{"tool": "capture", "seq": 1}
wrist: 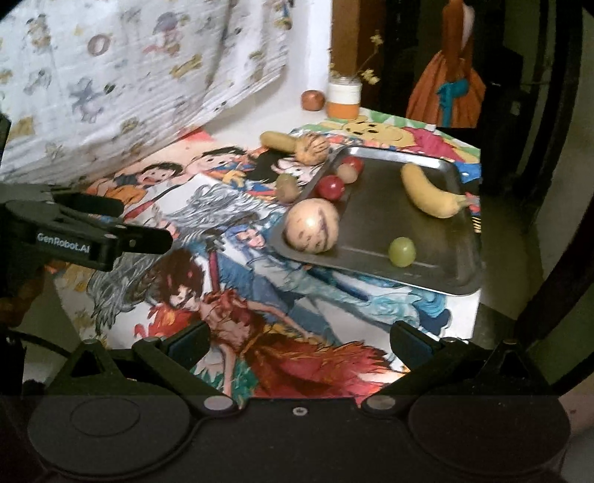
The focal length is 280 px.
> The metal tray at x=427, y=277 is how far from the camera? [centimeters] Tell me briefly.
It's about 23.2 cm away.
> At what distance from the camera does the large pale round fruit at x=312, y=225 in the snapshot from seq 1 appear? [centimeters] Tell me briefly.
23.7 cm.
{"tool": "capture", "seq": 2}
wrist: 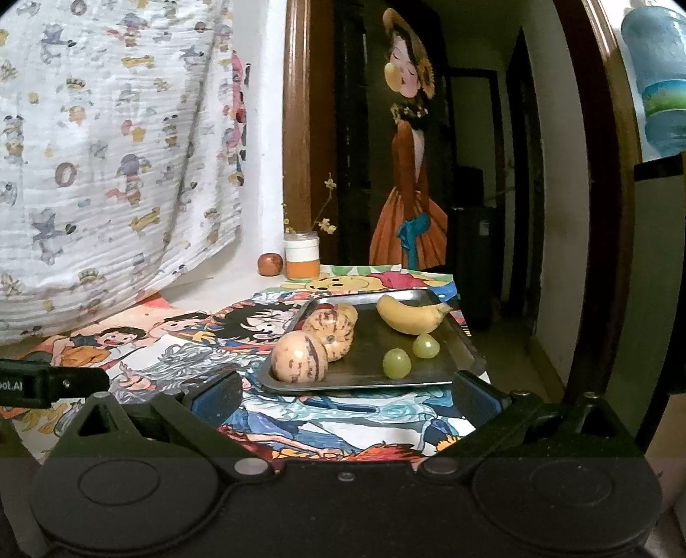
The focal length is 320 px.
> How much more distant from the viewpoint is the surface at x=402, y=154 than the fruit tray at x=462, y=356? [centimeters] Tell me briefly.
93.7 cm, approximately.
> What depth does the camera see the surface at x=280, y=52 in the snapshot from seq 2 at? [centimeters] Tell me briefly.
It's about 77.1 cm away.
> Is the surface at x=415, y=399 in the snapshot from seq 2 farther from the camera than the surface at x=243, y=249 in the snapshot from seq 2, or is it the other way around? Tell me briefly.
Looks like the surface at x=243, y=249 in the snapshot from seq 2.
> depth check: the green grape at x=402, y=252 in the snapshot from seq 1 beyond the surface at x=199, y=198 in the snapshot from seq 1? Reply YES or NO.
NO.
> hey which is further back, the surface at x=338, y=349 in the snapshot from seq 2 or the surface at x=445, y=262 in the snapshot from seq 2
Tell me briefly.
I'd go with the surface at x=445, y=262 in the snapshot from seq 2.
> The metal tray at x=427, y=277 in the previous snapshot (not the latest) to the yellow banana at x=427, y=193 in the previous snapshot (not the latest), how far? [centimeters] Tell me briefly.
Close to 11.4 cm.
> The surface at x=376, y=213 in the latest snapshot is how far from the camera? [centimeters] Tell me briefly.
115.1 cm from the camera.
